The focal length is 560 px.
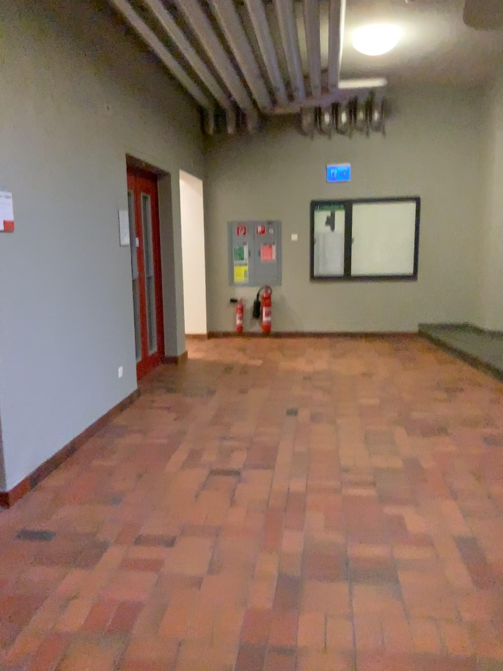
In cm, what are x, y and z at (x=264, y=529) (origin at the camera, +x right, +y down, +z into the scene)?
(7, 102, 284)

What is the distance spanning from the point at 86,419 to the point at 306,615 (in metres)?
2.47

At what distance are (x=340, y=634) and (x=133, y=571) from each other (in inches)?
37.2

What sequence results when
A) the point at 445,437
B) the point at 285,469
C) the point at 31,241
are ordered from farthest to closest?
the point at 445,437 → the point at 285,469 → the point at 31,241

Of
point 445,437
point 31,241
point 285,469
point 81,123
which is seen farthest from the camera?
point 445,437

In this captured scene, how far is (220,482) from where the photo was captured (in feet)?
11.2

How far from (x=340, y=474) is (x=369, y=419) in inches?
47.3

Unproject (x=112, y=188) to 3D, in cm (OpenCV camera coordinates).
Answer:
(-112, -114, 456)

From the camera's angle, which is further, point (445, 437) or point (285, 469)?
point (445, 437)

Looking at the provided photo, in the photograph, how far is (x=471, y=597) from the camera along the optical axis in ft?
7.47

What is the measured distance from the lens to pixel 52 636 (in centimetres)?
206

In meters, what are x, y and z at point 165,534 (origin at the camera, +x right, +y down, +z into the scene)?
(-0.43, 1.03, 2.80)

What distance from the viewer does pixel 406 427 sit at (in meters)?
4.43

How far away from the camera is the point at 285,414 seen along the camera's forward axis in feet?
15.7

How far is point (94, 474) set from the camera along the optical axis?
11.6 feet

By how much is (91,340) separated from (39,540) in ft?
5.62

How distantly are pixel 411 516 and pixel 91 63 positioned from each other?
374 cm

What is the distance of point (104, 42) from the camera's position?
4.30 meters

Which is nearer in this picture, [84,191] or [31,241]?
[31,241]

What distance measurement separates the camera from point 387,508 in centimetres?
305

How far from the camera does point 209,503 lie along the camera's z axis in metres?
3.13

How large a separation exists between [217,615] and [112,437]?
223 centimetres
